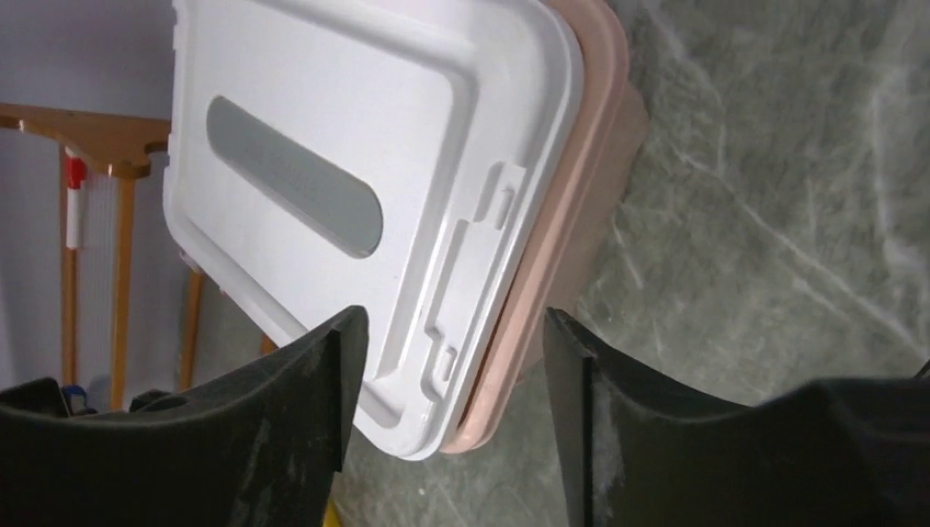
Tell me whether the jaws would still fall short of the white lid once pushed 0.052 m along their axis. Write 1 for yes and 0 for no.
1
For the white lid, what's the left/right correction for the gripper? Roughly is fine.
Approximately 0.04 m left.
